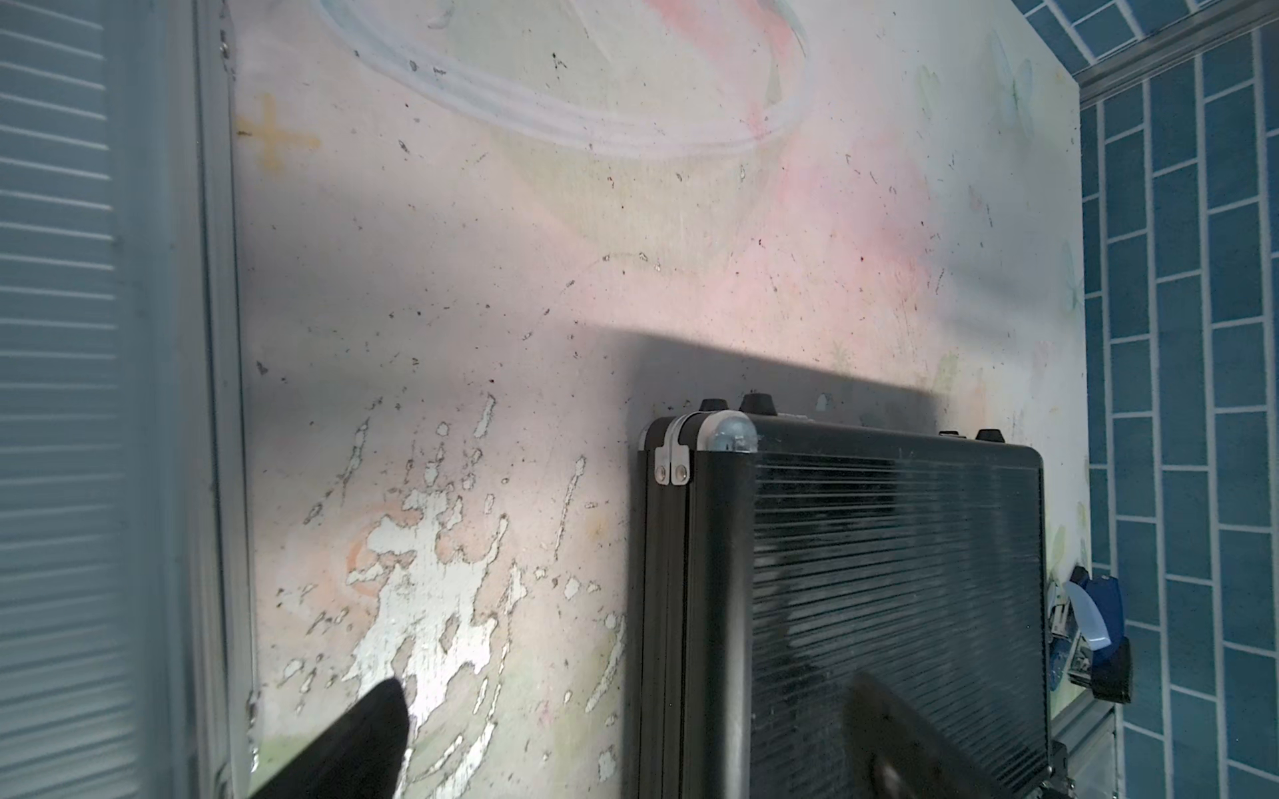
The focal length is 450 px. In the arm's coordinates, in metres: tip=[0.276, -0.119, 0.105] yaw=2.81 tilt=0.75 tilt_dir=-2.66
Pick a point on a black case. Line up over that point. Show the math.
Black case: pixel (893, 588)
Going straight down, the gripper lands at: (499, 561)
Gap right in the picture ≈ 0.167 m
Gap up in the picture ≈ -0.022 m
Picture right, in the arm's axes = (cos(yaw), sin(yaw)) = (cos(2.81), sin(2.81)) = (-0.946, 0.326)
Picture up, in the arm's axes = (-sin(yaw), cos(yaw)) = (-0.326, -0.946)
Move = gap right × picture right + gap up × picture up = 0.167 × (-0.946, 0.326) + (-0.022) × (-0.326, -0.946) = (-0.151, 0.075) m
Goal = tip + move = (0.276, -0.119) + (-0.151, 0.075) = (0.125, -0.044) m
Distance to move = √((-0.151)² + 0.075²) = 0.169 m
Already lined up (within 0.02 m)? 0.169 ≥ 0.02, so no
